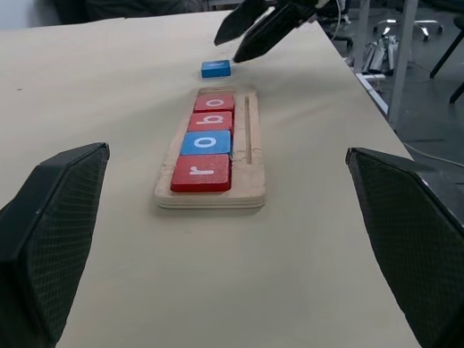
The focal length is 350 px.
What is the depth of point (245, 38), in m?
0.353
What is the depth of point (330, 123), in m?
0.264
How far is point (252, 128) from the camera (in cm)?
25.0
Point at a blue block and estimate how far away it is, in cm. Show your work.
Position in the image: (198, 142)
Edge pixels: (182, 143), (230, 142)
Size in pixels = √((230 - 182)² + (143 - 142)²) = 48 px
Actual size ≈ 3.2 cm
Depth = focal length × actual size / size in pixels = 350 × 3.2 / 48 = 23.3 cm
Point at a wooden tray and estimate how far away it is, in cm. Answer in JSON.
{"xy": [248, 191], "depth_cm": 18.9}
